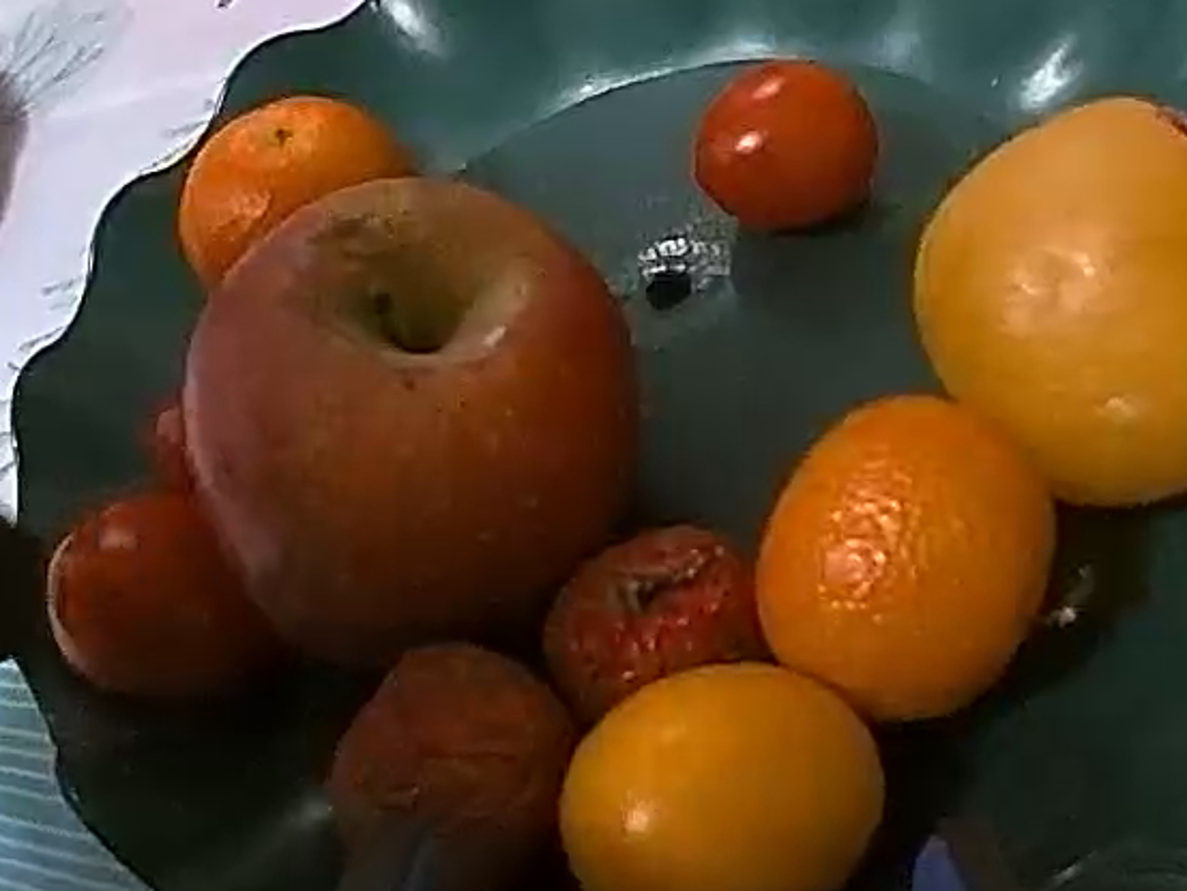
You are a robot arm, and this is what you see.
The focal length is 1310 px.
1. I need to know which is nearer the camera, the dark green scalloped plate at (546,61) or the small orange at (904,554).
The small orange is in front.
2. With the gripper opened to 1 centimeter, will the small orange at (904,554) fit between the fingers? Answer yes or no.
no
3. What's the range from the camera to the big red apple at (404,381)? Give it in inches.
The big red apple at (404,381) sits about 6.1 inches away.
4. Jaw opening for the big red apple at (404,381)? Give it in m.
Looks like 0.058 meters.
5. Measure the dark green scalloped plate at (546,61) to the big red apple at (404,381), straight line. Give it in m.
Just about 0.136 meters.
